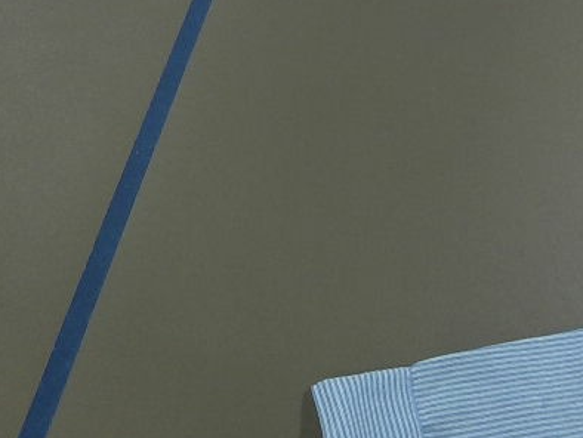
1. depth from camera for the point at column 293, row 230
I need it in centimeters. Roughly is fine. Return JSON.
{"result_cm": 32}
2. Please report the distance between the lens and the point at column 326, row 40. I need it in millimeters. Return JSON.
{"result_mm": 369}
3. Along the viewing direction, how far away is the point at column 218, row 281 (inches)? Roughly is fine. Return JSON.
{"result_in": 12}
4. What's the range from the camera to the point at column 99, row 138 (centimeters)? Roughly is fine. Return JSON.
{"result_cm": 33}
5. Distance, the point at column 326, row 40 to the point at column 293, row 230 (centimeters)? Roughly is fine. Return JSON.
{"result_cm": 11}
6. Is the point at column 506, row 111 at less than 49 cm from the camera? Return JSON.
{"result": true}
